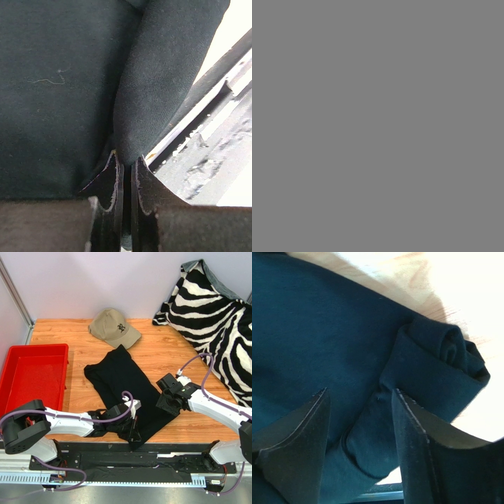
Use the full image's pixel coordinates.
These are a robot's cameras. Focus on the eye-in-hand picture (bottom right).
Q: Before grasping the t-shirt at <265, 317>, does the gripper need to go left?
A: yes
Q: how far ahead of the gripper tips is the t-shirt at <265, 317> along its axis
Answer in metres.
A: 0.054 metres
